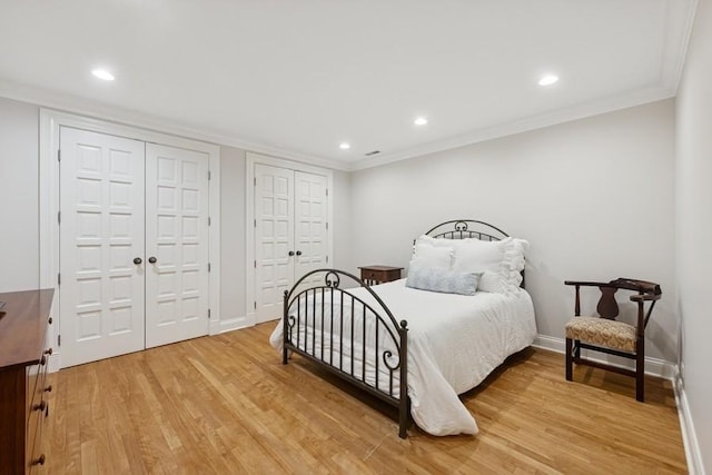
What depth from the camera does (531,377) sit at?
2.62 metres

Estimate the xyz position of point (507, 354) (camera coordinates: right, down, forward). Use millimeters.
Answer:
(1325, 1019, 2688)

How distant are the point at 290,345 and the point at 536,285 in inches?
103

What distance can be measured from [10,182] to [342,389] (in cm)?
323

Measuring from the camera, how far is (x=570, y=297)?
3.08m

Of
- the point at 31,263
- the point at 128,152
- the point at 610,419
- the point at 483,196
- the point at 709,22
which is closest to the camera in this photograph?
the point at 709,22

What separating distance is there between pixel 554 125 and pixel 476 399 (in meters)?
2.77

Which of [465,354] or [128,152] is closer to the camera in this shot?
[465,354]

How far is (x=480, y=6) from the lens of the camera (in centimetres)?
168

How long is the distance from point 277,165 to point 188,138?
1.17m

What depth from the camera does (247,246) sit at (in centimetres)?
408

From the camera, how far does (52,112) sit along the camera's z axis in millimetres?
2742

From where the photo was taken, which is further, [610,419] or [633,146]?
[633,146]

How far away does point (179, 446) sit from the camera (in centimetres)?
179

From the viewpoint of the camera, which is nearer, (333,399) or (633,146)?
(333,399)

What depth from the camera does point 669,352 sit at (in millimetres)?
2557

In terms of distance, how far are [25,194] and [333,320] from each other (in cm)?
284

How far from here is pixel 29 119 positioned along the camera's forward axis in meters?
2.66

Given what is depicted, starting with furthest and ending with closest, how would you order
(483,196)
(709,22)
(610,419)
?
(483,196) → (610,419) → (709,22)

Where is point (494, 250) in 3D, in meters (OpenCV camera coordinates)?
(1.40, 0.13, 3.10)

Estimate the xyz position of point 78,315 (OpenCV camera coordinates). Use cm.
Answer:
(-261, 73, 290)

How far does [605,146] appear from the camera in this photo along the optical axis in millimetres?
2867

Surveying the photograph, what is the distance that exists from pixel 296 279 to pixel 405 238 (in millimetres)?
1750
